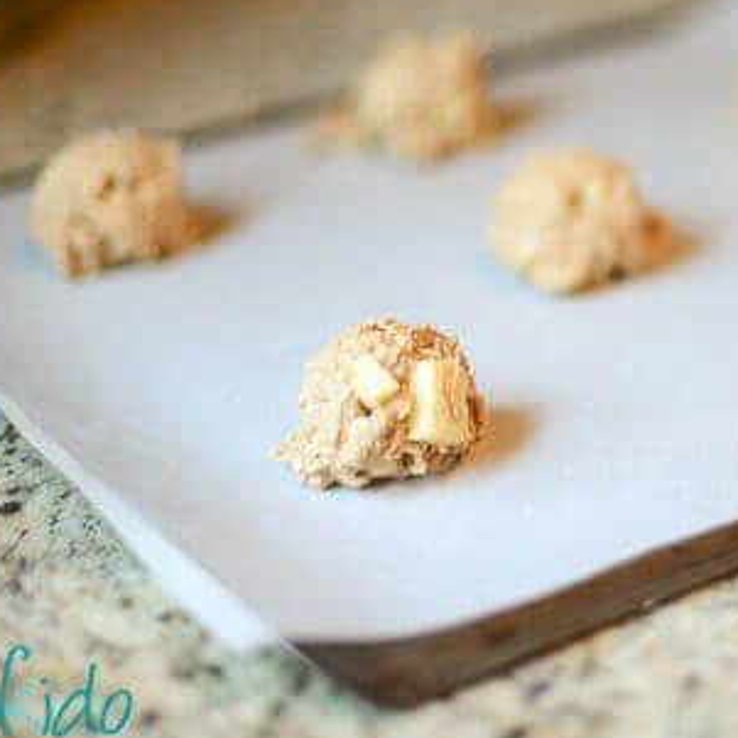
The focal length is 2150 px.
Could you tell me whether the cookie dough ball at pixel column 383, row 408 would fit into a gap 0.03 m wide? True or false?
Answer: False.
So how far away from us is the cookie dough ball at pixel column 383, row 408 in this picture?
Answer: 50.8 cm.
